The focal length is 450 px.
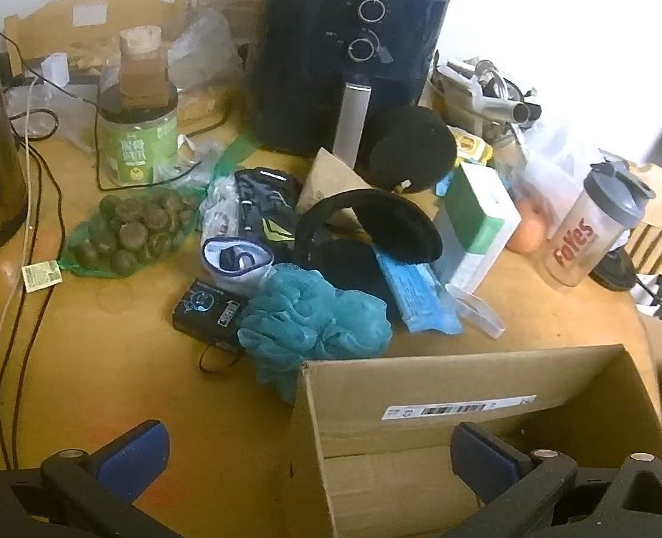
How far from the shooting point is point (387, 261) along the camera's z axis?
0.49 m

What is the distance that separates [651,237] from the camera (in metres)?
0.78

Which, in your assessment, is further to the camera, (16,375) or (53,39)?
(53,39)

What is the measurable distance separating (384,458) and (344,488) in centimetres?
4.6

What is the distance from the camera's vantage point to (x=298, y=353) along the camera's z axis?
322mm

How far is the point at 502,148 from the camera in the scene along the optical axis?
70.4 centimetres

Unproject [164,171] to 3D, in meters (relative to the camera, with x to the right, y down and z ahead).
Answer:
(-0.199, -0.123, 0.504)

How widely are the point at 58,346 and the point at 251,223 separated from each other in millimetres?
245

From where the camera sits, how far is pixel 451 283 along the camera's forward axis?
1.621 feet

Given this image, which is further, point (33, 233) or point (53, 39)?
point (53, 39)

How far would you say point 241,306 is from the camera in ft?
1.34

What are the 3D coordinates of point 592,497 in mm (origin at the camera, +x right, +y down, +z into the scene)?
(60, 49, 77)

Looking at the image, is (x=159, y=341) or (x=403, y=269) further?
(x=403, y=269)

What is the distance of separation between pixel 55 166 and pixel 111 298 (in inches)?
10.53

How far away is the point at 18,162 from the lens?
435 mm

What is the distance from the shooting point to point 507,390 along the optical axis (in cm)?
28.9

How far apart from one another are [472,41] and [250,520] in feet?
3.24
